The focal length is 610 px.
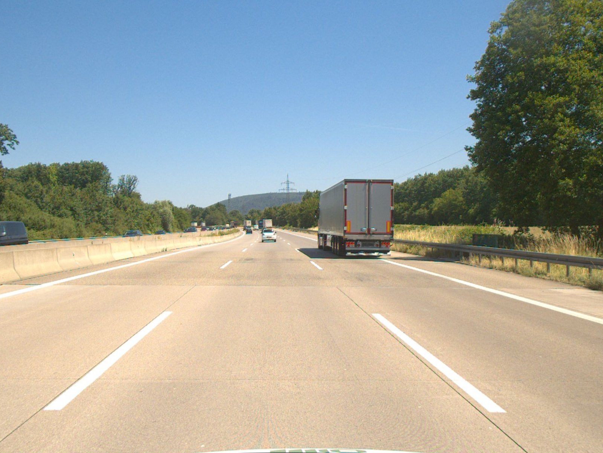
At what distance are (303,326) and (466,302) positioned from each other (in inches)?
190

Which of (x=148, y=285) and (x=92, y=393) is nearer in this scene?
(x=92, y=393)

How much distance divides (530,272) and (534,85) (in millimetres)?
12915

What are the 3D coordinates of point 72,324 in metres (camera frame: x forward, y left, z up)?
(9.54, 3.62, -1.48)

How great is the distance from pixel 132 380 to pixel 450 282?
13.1m

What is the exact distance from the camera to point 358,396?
18.4 ft

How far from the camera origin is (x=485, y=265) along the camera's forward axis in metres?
25.2

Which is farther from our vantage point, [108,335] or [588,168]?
[588,168]

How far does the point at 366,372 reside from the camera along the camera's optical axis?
6630 mm

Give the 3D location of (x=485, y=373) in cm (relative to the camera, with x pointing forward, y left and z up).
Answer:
(657, -197, -150)

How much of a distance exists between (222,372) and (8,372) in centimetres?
226

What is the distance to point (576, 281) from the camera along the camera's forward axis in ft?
58.2

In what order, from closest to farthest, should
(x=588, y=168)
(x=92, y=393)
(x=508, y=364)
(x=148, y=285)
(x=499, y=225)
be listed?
1. (x=92, y=393)
2. (x=508, y=364)
3. (x=148, y=285)
4. (x=588, y=168)
5. (x=499, y=225)

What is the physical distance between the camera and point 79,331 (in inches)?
351

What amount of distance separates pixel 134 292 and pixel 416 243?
88.9ft

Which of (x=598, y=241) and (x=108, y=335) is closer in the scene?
(x=108, y=335)

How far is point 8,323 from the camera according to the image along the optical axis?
9.57 m

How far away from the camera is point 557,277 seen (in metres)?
19.0

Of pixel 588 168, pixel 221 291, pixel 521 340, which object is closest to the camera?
pixel 521 340

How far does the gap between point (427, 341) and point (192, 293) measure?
23.7 ft

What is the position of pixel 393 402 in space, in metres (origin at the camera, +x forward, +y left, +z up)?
(5.37, -0.81, -1.47)

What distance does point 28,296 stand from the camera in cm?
1330

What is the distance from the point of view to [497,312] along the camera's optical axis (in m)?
11.5
